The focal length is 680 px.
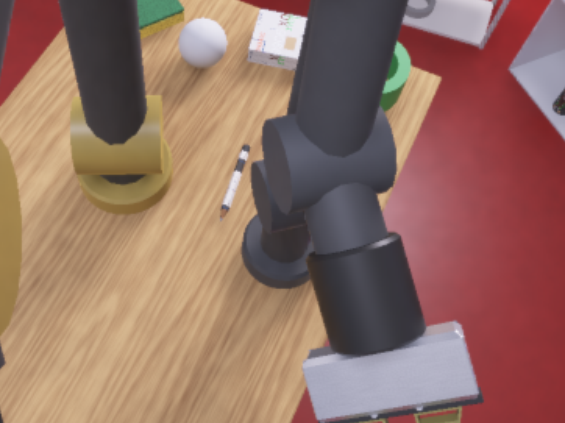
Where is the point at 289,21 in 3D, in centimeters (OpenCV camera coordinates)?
(0.9, -27.0, 97.6)

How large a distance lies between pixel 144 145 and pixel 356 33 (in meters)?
0.379

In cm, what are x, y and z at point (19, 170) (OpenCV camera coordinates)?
(-34.0, -5.3, 84.6)

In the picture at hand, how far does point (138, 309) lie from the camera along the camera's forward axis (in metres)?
0.780

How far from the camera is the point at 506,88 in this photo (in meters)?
2.014

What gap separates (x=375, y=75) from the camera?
1.477ft

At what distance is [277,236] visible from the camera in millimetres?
739

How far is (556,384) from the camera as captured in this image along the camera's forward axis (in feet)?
5.324

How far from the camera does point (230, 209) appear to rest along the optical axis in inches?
33.67

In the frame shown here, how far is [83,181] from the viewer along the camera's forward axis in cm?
81.1

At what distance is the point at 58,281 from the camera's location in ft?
2.572

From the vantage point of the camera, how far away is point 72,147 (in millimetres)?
734

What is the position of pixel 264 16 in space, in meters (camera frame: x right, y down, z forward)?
(-0.027, -0.278, 0.976)
